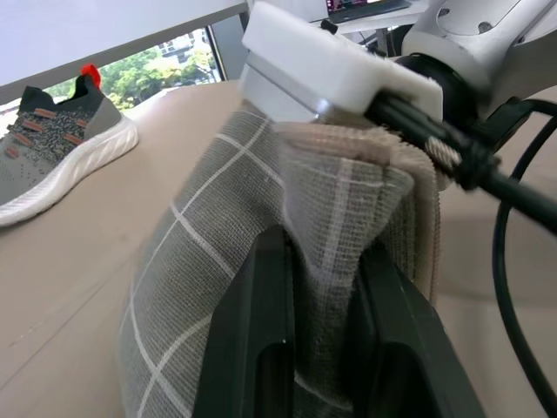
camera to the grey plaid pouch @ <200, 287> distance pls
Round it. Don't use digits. Nine centimetres.
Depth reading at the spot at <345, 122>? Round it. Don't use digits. Eight centimetres.
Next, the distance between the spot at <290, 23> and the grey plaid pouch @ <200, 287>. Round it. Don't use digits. Seven centimetres.
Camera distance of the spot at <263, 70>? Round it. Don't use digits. Ten centimetres.
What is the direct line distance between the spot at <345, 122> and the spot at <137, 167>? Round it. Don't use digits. Thirty-seven centimetres.
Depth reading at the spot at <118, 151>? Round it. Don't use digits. Forty-four centimetres.
